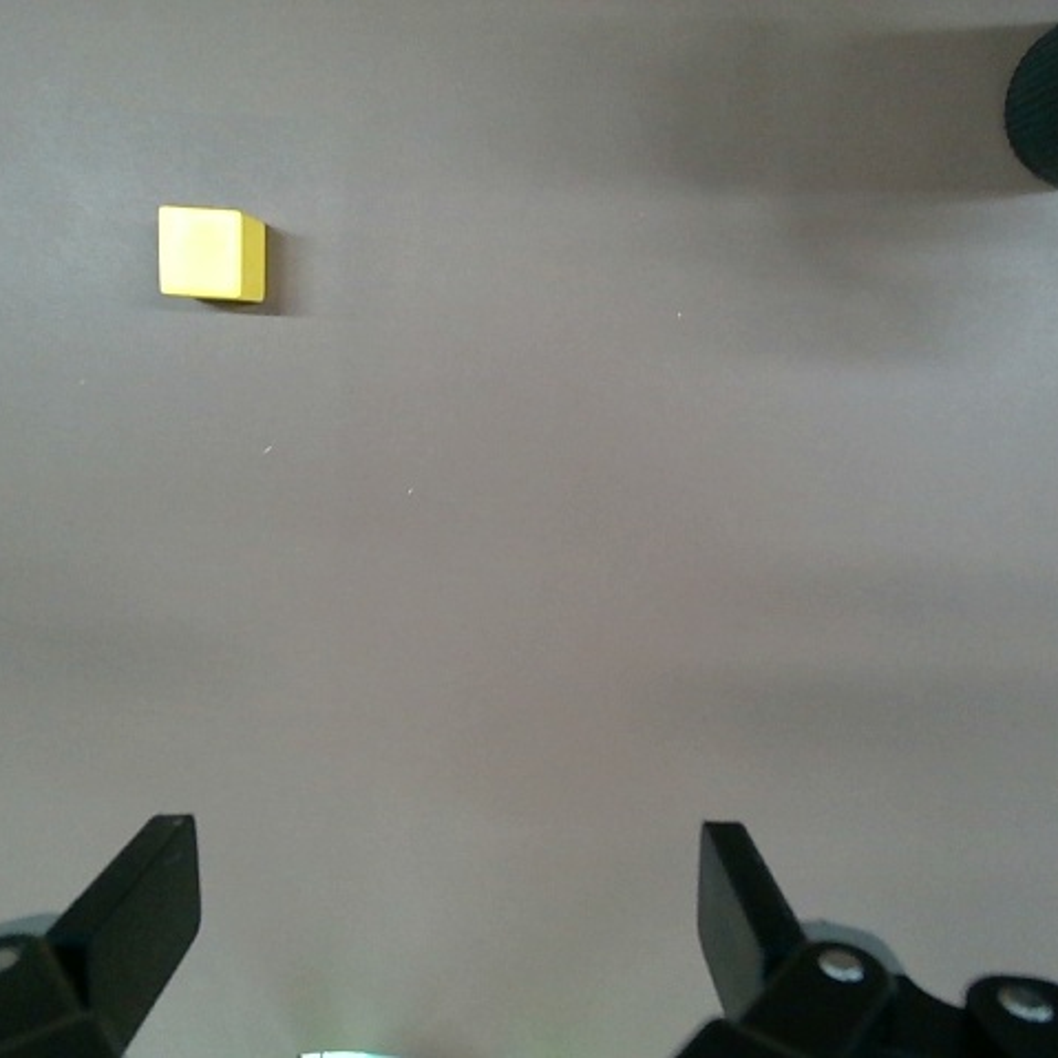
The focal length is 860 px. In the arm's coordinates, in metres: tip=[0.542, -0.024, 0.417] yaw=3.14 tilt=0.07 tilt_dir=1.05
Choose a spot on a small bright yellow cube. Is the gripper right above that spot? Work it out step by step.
Small bright yellow cube: at (210, 246)
Going straight down, the gripper lands at: (512, 511)
Offset right in the image ~ -0.173 m
Offset up in the image ~ 0.168 m
Image right, in the arm's axes = (cos(yaw), sin(yaw)) = (cos(3.14), sin(3.14)) = (-1.000, 0.002)
Image up, in the arm's axes = (-sin(yaw), cos(yaw)) = (-0.002, -1.000)
Move = offset right * image right + offset up * image up = -0.173 * (-1.000, 0.002) + 0.168 * (-0.002, -1.000) = (0.173, -0.168) m
Goal = tip + move = (0.542, -0.024) + (0.173, -0.168) = (0.715, -0.192) m
Distance to move = sqrt(0.173**2 + (-0.168)**2) = 0.241 m
Lined up (within 0.02 m)? 0.241 >= 0.02, so no
